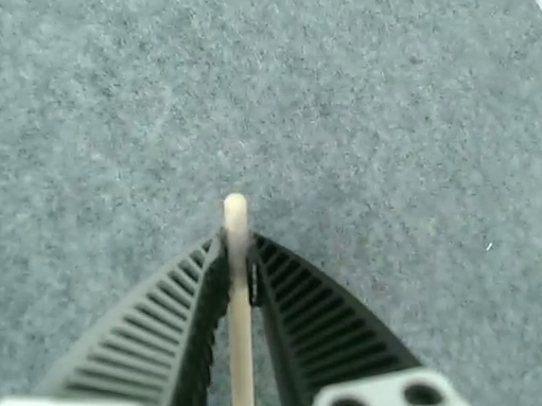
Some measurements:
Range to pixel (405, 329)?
8.2 inches or so.

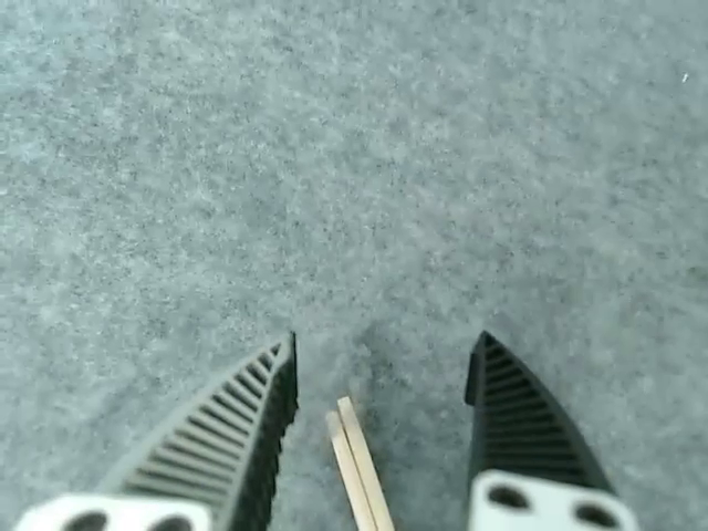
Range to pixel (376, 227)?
7.8 inches or so.

